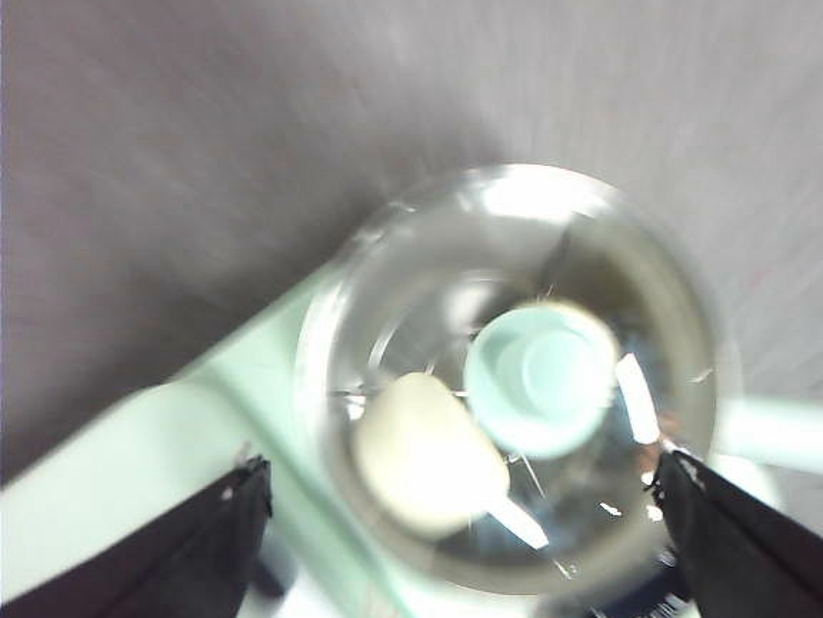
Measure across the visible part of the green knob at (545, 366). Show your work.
Actual size ≈ 5.1 cm
Edges: (502, 445), (578, 307)
Apparent size = sqrt((578 - 502)^2 + (445 - 307)^2) = 158 px
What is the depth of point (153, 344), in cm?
34.9
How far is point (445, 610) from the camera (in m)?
0.297
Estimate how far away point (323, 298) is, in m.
0.226
